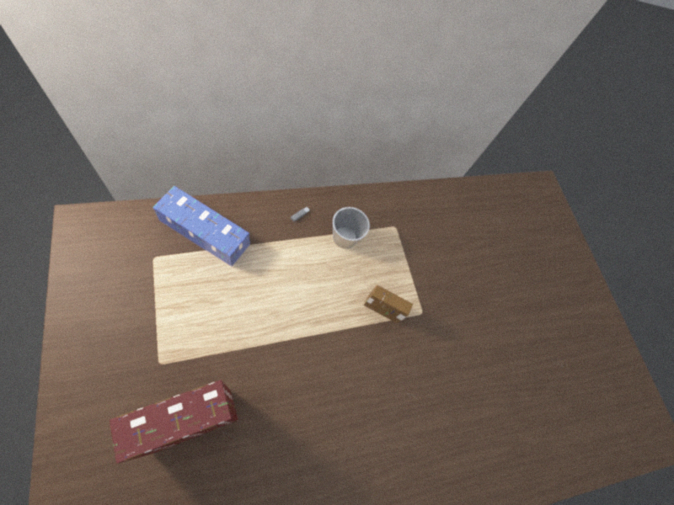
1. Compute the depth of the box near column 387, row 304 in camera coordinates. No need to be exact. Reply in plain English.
The box near column 387, row 304 sits about 0.83 m away.
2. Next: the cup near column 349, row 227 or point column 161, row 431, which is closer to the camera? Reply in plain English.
Point column 161, row 431, it seems.
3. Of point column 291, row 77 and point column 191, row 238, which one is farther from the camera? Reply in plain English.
Point column 291, row 77, it's more distant.
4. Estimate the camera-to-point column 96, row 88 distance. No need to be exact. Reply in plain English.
Roughly 0.92 m.
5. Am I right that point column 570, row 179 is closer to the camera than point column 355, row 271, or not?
no
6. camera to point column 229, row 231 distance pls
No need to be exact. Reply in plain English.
Looks like 0.85 m.
